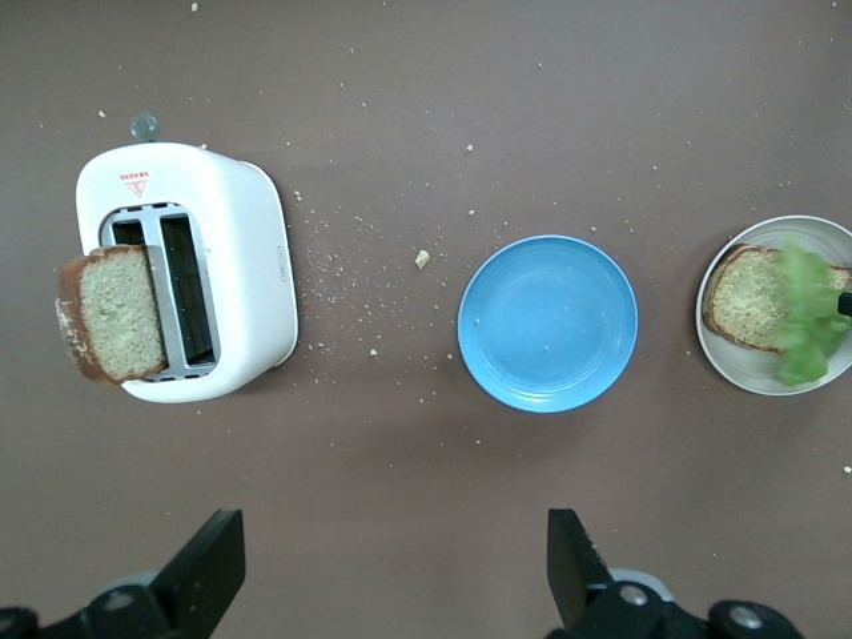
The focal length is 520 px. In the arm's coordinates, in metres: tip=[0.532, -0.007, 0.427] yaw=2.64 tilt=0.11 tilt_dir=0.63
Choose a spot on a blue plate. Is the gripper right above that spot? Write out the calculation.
Blue plate: at (549, 318)
Going straight down, the gripper lands at: (438, 310)
Offset right in the picture ≈ 0.124 m
Offset up in the picture ≈ -0.010 m
Picture right, in the arm's axes = (cos(yaw), sin(yaw)) = (cos(2.64), sin(2.64)) = (-0.877, 0.481)
Picture up, in the arm's axes = (-sin(yaw), cos(yaw)) = (-0.481, -0.877)
Move = offset right × picture right + offset up × picture up = 0.124 × (-0.877, 0.481) + (-0.010) × (-0.481, -0.877) = (-0.104, 0.068) m
Target = tip + move = (0.532, -0.007) + (-0.104, 0.068) = (0.428, 0.061) m
Length of the move = √((-0.104)² + 0.068²) = 0.124 m
Lined up (within 0.02 m)? 0.124 ≥ 0.02, so no
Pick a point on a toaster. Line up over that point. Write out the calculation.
Toaster: at (205, 212)
Going straight down, the gripper lands at: (438, 310)
Offset right in the picture ≈ -0.184 m
Offset up in the picture ≈ 0.109 m
Picture right, in the arm's axes = (cos(yaw), sin(yaw)) = (cos(2.64), sin(2.64)) = (-0.877, 0.481)
Picture up, in the arm's axes = (-sin(yaw), cos(yaw)) = (-0.481, -0.877)
Move = offset right × picture right + offset up × picture up = -0.184 × (-0.877, 0.481) + 0.109 × (-0.481, -0.877) = (0.109, -0.184) m
Target = tip + move = (0.532, -0.007) + (0.109, -0.184) = (0.641, -0.191) m
Length of the move = √(0.109² + (-0.184)²) = 0.214 m
Lined up before moving (within 0.02 m)? 0.214 ≥ 0.02, so no
